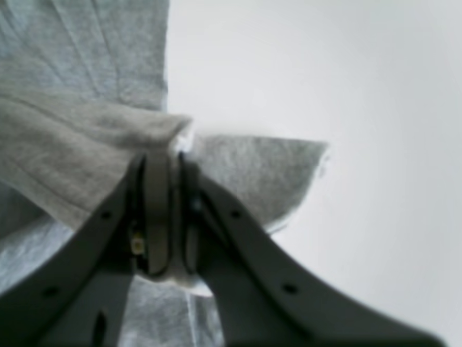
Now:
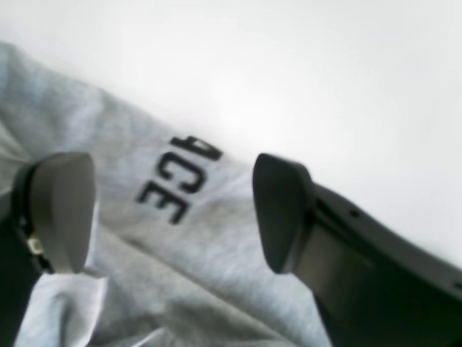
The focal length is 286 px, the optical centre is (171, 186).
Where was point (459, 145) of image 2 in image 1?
[260, 85]
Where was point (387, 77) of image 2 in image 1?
[187, 42]
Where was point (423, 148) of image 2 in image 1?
[234, 95]
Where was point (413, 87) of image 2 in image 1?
[211, 46]
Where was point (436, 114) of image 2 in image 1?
[235, 64]
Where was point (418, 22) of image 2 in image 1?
out of view
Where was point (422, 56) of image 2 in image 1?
[210, 17]
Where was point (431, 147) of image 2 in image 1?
[240, 93]
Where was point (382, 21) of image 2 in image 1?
out of view
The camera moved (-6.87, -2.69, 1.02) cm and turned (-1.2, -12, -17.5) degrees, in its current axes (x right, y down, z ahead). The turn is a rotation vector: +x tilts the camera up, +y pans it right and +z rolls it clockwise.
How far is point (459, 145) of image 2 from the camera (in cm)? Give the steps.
Match in image 1: (260, 85)
Lens distortion: too large to triangulate
Estimated depth ~ 21.7 cm
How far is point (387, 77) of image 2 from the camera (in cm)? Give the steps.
Match in image 1: (187, 42)
Lens distortion: small
Without the rotation = (187, 42) rotated by (1.2, 12, 17.5) degrees = (295, 49)
Parallax in x = 295 - 387 = -92 px
Pixels from centre = 295 - 171 = 124 px
Depth = (focal length * move right - pixels from centre * move ahead) / parallax = (286 * (-6.87) - 124 * 1.02) / (-92) = (-1964.82 - 126.48) / (-92) = -2091.3 / (-92) = 22.7 cm
